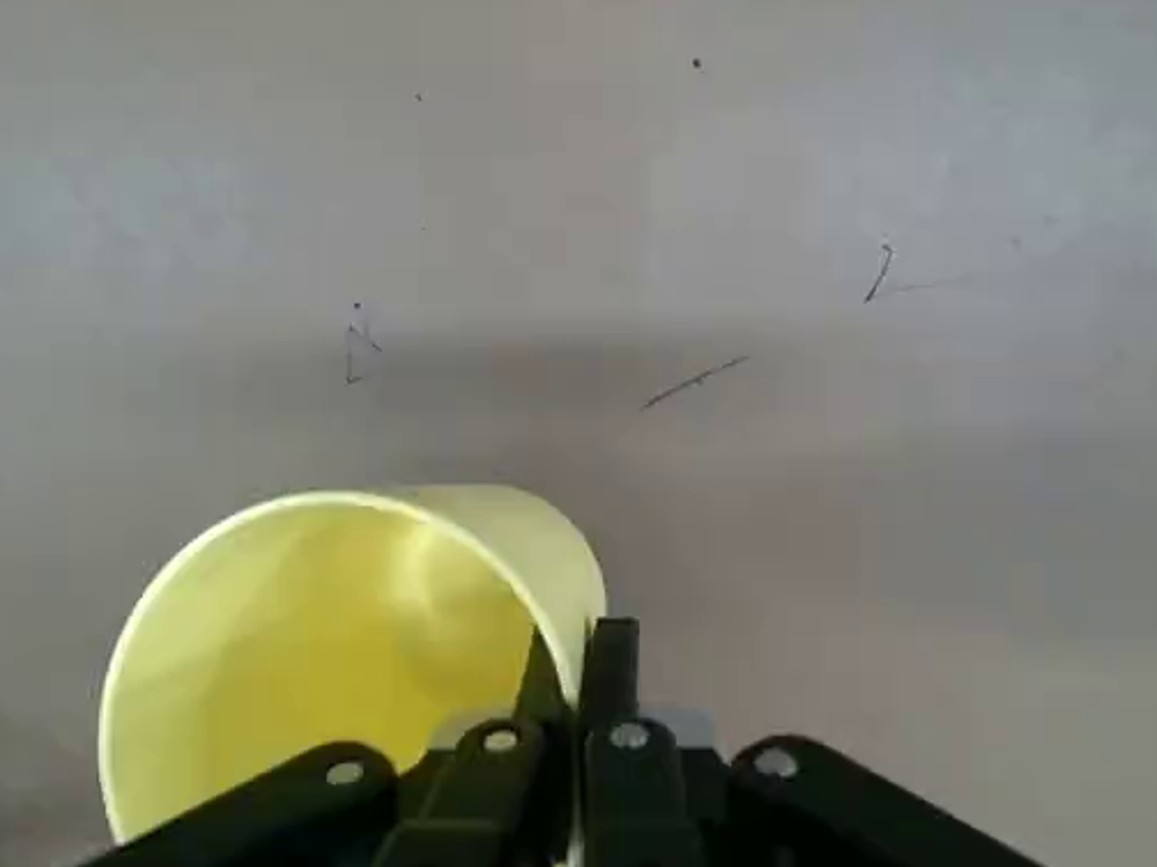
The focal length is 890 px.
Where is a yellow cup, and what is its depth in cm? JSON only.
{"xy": [366, 617], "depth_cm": 19.6}
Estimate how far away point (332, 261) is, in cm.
33.8
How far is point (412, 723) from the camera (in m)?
0.196
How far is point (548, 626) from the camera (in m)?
0.133
